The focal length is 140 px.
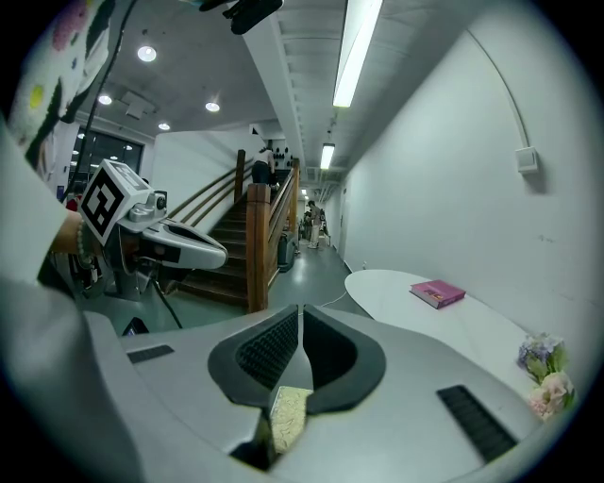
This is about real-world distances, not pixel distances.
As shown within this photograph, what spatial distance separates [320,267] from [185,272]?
2.570 meters

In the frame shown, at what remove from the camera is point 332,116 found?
1.780 metres

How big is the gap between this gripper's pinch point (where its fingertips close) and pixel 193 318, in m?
1.658

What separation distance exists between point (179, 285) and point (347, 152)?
379.6 cm

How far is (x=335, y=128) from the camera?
2.057 meters

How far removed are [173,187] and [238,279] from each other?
4.497ft

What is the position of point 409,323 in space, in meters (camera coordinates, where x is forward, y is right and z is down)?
(0.319, 0.312, 0.250)

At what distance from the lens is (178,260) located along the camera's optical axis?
13.0 cm

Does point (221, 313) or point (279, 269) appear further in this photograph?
point (279, 269)

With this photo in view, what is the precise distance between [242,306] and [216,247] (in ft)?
5.030

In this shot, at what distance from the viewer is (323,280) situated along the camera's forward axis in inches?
84.23

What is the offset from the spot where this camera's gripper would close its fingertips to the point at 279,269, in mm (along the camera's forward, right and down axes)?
(2267, -373, 488)

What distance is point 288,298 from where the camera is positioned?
1675mm

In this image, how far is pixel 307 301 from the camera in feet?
5.341

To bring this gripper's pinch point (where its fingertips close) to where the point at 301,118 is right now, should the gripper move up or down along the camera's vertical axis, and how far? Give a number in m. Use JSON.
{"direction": "up", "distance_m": 1.991}

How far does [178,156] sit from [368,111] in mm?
2619

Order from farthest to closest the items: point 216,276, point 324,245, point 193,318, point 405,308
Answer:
point 324,245, point 216,276, point 193,318, point 405,308

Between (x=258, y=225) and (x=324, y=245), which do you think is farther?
(x=324, y=245)

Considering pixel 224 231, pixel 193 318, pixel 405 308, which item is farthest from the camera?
pixel 224 231

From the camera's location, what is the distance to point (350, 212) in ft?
8.538

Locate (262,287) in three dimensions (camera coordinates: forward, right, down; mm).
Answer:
(1305, -380, 480)

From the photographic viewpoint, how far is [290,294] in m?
1.768

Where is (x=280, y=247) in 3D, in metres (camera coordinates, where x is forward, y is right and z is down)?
(2.358, -0.358, 0.167)

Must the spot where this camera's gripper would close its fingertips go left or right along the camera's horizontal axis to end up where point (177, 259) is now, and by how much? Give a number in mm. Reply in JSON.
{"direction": "left", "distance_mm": 133}

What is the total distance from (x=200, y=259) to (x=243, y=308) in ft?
4.965

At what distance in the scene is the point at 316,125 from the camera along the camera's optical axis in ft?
6.766

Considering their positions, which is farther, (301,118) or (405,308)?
(301,118)
